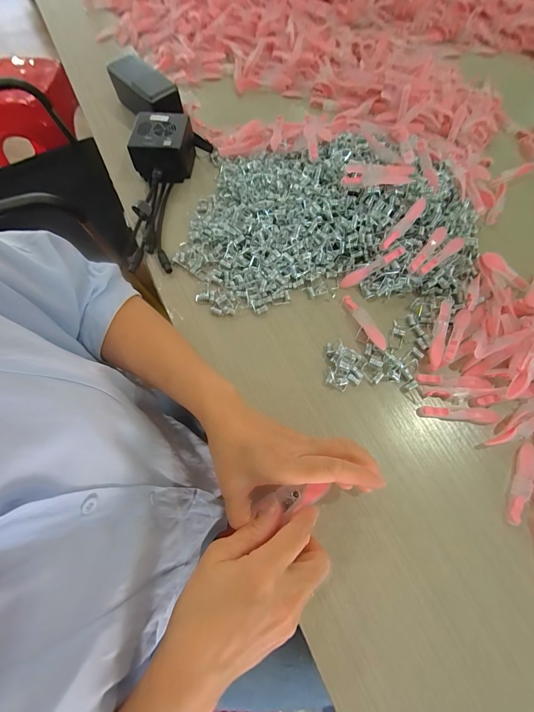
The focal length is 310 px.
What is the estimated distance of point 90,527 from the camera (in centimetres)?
20.7

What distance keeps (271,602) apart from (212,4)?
2.954ft

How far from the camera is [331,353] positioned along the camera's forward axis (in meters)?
0.33

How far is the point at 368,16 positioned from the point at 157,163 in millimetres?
581

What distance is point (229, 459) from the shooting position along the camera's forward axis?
9.87 inches

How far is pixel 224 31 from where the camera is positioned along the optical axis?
577 mm

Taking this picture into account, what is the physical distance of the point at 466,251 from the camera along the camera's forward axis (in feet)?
1.26

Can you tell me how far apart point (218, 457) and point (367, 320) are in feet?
0.71

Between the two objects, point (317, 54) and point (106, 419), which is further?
point (317, 54)

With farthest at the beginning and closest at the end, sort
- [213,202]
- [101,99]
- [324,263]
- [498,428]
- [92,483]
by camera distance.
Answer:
1. [101,99]
2. [213,202]
3. [324,263]
4. [498,428]
5. [92,483]

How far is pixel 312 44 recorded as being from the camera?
21.26 inches

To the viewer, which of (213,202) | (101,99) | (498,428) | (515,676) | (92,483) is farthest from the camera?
(101,99)

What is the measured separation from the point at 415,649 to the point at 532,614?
99 mm

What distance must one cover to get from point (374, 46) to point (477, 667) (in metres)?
0.83

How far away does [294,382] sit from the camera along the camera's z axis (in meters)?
0.33

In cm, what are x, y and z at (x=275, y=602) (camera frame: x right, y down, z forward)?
(0.6, 15.2, 18.9)

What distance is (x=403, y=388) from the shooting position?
32.1cm

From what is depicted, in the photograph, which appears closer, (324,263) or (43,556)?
(43,556)

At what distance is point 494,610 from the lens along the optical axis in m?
0.25

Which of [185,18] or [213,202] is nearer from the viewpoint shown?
[213,202]

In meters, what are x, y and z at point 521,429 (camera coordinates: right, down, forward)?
(0.249, 0.072, 0.299)

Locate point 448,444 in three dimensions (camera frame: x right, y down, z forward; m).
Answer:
(0.179, 0.088, 0.302)
